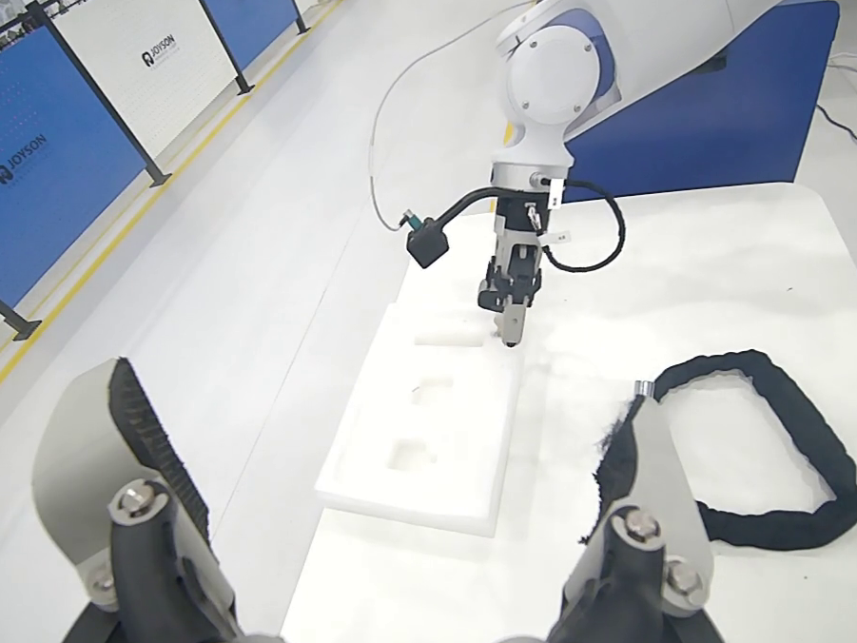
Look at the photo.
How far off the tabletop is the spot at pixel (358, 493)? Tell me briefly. Its height is 3.6 cm.
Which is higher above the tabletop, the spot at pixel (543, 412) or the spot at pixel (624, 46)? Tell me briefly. It's the spot at pixel (624, 46).
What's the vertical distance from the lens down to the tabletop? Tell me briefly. It's 46.7 cm up.
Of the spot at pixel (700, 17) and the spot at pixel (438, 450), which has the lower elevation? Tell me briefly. The spot at pixel (438, 450) is lower.
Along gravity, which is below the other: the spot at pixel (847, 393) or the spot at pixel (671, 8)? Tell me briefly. The spot at pixel (847, 393) is lower.
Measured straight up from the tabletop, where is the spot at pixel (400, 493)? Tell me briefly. It's 3.1 cm up.
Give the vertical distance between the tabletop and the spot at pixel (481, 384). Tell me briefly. It's 3.1 cm up.
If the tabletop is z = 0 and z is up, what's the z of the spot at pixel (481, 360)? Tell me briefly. Its height is 3.0 cm.
